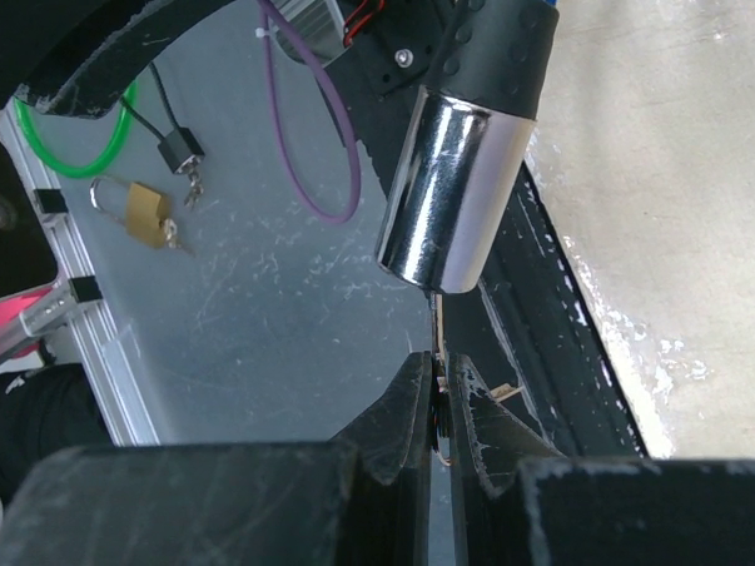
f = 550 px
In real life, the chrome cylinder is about 38 mm long.
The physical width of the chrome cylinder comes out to 23 mm.
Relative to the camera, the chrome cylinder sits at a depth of 103 mm.
